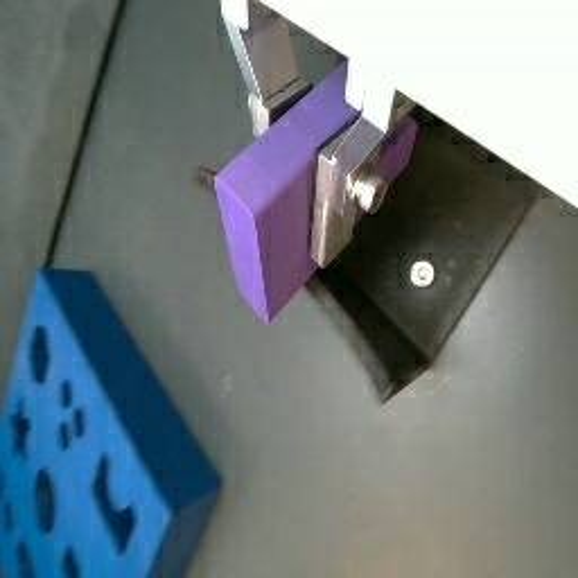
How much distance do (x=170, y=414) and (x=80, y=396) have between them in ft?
0.24

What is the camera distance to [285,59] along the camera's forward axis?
13.4cm

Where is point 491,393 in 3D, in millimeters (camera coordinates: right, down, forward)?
(101, 37, 169)

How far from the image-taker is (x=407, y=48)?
7.2 centimetres

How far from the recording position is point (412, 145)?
6.87 inches

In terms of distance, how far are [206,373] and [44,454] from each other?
17.0 cm

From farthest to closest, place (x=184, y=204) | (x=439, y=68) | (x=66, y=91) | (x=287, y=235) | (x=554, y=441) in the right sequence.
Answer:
(x=66, y=91) > (x=184, y=204) > (x=554, y=441) > (x=287, y=235) > (x=439, y=68)

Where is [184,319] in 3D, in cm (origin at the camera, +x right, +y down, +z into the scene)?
(-8.0, 1.7, 28.9)

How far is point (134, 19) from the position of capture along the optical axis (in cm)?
33.6

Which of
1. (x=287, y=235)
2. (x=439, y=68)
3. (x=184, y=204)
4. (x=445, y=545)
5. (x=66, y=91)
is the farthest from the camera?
(x=66, y=91)

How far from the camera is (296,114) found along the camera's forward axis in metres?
0.13

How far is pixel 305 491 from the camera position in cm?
22.4

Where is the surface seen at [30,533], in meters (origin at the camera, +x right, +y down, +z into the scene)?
(-0.233, 0.168, 0.324)

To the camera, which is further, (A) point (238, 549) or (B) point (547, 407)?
(A) point (238, 549)

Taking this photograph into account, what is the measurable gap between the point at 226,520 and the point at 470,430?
0.18 m

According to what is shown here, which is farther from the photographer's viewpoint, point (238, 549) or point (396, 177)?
point (238, 549)

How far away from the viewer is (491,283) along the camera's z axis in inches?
6.70

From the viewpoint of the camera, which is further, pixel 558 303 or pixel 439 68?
pixel 558 303

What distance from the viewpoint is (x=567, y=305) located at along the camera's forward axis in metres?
0.15

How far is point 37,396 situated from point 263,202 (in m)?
0.32

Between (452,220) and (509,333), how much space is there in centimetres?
4.8

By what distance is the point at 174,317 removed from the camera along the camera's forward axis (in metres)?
0.29

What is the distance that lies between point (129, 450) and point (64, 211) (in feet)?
0.86
